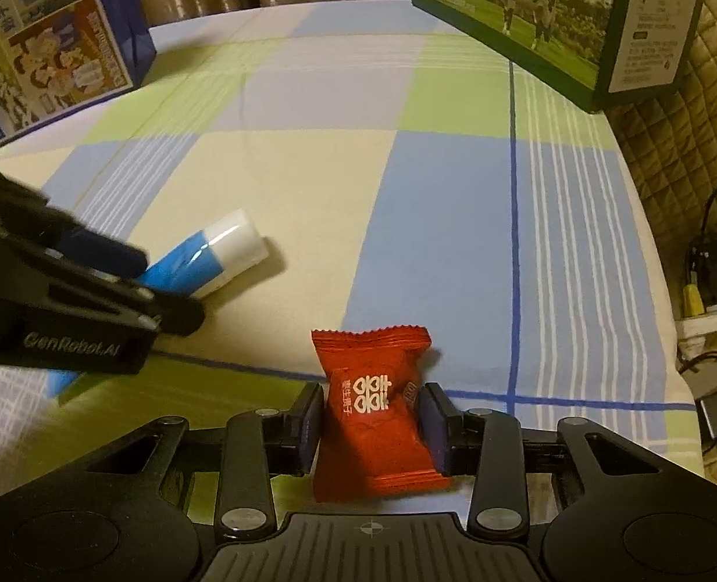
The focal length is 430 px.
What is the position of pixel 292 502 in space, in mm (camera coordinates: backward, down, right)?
(-137, 74, -23)

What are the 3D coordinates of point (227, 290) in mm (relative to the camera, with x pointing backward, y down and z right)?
(-213, 0, -66)

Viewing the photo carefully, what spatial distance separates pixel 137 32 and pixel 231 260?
0.357 m

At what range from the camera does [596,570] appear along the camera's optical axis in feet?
0.139

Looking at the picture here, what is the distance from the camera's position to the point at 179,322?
0.601ft

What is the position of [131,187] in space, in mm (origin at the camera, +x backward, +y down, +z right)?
(-273, -73, -162)

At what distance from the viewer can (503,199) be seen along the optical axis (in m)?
0.229

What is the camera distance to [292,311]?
20.2 centimetres

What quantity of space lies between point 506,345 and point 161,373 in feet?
0.522

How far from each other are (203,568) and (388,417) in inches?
3.44

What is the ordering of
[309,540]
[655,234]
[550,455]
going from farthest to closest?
[655,234]
[550,455]
[309,540]

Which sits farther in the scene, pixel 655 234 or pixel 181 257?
pixel 655 234

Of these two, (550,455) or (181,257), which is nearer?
(550,455)

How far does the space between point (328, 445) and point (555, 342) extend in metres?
0.111

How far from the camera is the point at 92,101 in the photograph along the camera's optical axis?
36.5 centimetres

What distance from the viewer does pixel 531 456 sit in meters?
0.084

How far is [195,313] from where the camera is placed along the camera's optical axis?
0.632 feet

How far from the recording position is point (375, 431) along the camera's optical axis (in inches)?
5.06

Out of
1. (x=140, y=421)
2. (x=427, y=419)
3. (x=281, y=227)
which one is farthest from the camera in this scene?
(x=281, y=227)

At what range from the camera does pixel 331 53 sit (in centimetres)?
35.4

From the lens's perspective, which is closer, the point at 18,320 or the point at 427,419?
the point at 18,320

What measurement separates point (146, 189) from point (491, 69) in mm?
284

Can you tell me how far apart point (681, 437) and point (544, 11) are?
29.6 cm
